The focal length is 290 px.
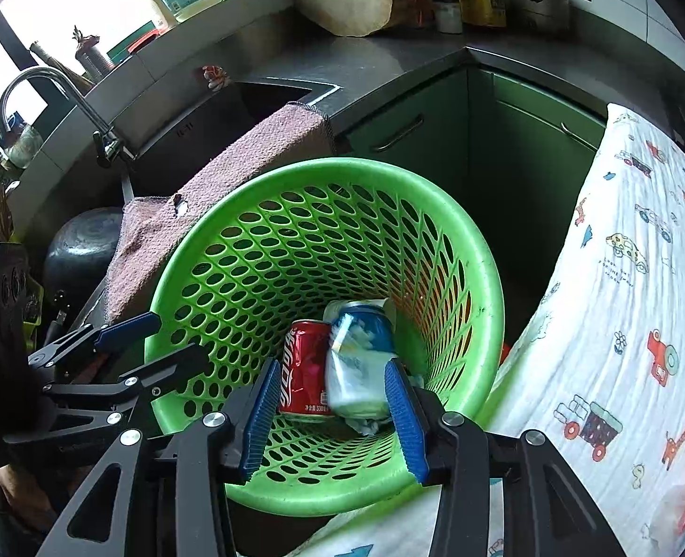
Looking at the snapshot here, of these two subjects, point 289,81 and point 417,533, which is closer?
point 417,533

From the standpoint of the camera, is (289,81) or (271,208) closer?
(271,208)

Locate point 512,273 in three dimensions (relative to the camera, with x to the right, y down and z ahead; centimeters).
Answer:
(52.9, -2.2, 78.9)

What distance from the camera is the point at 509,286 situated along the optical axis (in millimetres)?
793

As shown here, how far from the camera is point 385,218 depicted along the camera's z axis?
254 millimetres

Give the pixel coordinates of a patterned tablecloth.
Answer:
[614, 311]

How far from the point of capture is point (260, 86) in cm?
47.8

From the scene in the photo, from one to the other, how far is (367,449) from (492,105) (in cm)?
63.0

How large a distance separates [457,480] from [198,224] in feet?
0.89

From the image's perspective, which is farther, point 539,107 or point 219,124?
point 219,124

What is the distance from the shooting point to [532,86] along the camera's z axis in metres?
0.36

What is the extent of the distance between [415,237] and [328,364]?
16.0 cm

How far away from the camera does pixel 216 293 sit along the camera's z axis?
27.6 cm

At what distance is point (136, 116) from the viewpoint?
0.49m

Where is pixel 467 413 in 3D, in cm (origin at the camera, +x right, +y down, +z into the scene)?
(6.2, 6.6, 12.3)

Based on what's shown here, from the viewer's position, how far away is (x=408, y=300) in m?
0.34

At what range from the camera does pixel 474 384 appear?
0.13 meters

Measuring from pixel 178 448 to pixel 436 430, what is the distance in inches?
2.81
